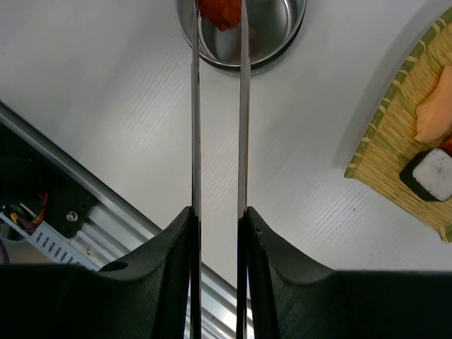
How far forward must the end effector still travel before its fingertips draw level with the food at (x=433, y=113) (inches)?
The along-axis distance from the fingertips to the food at (x=433, y=113) works out to 5.3 in.
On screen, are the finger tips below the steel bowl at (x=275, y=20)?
Yes.
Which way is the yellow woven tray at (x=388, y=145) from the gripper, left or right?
To grasp the yellow woven tray at (x=388, y=145), the jaws have to slide right.
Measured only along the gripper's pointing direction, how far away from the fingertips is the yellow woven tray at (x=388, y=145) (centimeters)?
The along-axis distance from the fingertips to the yellow woven tray at (x=388, y=145) works out to 11.9 cm.
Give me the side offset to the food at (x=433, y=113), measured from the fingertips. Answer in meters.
To be in line with the food at (x=433, y=113), the fingertips should slide 0.208 m to the right.
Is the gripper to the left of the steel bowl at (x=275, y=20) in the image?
Yes.
